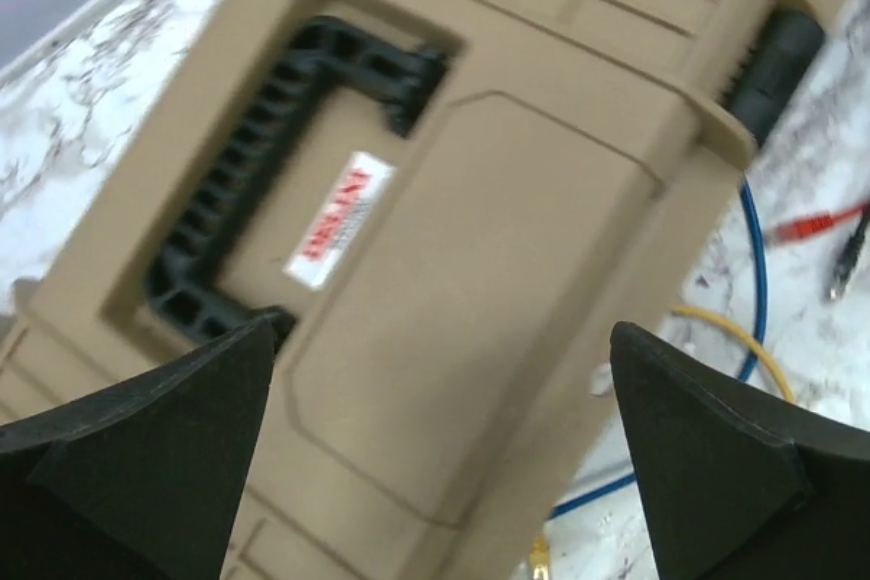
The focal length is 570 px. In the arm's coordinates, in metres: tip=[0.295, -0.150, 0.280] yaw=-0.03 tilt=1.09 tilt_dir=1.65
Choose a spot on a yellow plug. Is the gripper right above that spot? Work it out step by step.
Yellow plug: at (541, 570)
Where the gripper would land: (475, 345)
Error right in the picture ≈ 0.003 m
Error up in the picture ≈ -0.139 m
Picture right, in the arm's axes = (cos(yaw), sin(yaw)) = (cos(-0.03), sin(-0.03)) = (1.000, -0.030)
Picture up, in the arm's axes = (-sin(yaw), cos(yaw)) = (0.030, 1.000)
Move = error right * picture right + error up * picture up = 0.003 * (1.000, -0.030) + (-0.139) * (0.030, 1.000) = (-0.001, -0.139) m
New position = tip + move = (0.295, -0.150) + (-0.001, -0.139) = (0.294, -0.289) m
Distance to move = sqrt((-0.001)^2 + (-0.139)^2) = 0.139 m
Lined up (within 0.02 m)? 0.139 >= 0.02, so no
